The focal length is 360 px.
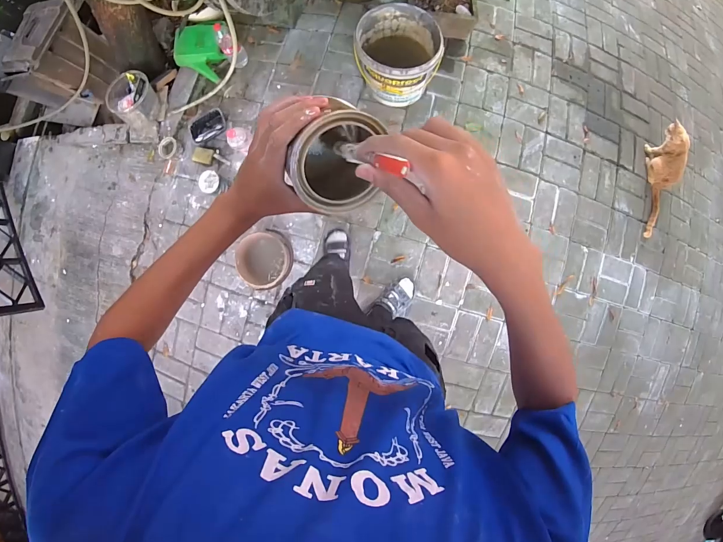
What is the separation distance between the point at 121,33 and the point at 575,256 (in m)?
2.32

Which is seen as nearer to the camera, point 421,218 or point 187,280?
point 421,218

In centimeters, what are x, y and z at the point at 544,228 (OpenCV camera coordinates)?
(83.2, -17.5, 147.4)

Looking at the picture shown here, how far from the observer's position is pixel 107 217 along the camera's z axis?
5.177 feet

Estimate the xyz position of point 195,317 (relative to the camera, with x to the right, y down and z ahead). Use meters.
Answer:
(-0.803, 0.242, 1.623)

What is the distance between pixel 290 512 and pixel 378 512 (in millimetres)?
57

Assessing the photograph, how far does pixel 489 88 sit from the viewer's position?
144.2 centimetres

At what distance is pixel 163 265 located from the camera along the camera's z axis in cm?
35.2

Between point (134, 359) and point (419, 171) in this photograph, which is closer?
point (419, 171)

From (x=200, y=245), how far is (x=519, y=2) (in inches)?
78.08

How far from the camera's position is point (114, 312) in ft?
1.09

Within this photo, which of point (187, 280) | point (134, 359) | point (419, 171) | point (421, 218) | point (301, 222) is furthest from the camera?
point (301, 222)

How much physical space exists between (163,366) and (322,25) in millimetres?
1951

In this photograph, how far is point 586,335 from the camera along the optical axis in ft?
5.05

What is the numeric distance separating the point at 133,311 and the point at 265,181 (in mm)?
204

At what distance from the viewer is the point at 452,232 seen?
0.24 m

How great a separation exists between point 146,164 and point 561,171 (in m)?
2.06

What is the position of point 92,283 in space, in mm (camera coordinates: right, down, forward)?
(-1493, 104, 1608)

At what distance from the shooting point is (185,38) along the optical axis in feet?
4.25

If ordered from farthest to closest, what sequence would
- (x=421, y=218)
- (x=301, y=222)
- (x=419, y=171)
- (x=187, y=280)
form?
(x=301, y=222) > (x=187, y=280) > (x=421, y=218) > (x=419, y=171)

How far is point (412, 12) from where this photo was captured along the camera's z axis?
109.2cm

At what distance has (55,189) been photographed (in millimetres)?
1558

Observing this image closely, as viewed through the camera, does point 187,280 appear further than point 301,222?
No
